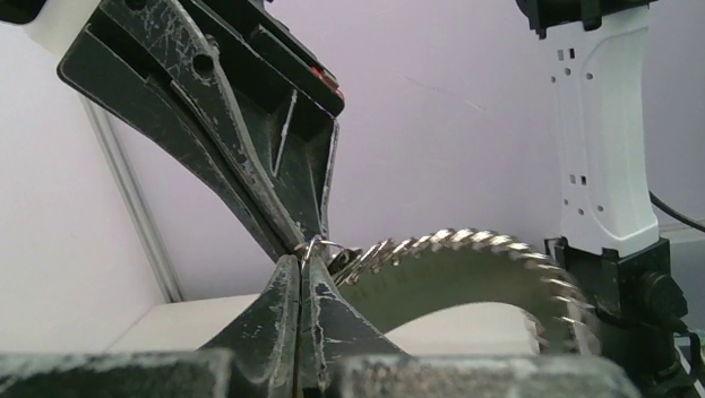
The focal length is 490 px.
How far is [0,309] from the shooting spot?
654mm

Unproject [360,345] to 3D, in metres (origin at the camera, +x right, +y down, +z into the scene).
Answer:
(0.001, 0.025, 0.082)

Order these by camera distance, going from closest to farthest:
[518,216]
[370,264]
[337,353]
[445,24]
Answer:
[337,353]
[370,264]
[445,24]
[518,216]

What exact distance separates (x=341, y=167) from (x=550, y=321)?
66.8 centimetres

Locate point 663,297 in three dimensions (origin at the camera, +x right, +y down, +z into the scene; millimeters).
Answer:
(260, 84, 429)

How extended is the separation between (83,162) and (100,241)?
0.147m

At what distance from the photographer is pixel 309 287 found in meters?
0.114

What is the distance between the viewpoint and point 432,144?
0.787 m

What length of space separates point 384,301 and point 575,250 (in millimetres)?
345

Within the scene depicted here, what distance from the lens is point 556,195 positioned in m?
0.775

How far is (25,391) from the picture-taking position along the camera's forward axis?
0.098ft

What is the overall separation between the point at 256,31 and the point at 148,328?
81.2 centimetres

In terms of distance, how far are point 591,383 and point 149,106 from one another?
6.84 inches

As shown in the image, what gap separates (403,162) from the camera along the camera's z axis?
2.647ft

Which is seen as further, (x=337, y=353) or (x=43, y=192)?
(x=43, y=192)

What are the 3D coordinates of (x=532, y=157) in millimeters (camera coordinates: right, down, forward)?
(268, -62, 762)

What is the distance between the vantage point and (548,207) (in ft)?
2.569

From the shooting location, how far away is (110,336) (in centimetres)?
83.6

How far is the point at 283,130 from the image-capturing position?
187 millimetres

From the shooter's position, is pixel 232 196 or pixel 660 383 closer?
pixel 232 196

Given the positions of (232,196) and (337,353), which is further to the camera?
(232,196)

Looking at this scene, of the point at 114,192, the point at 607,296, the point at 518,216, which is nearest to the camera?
the point at 607,296

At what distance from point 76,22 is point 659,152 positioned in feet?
2.477
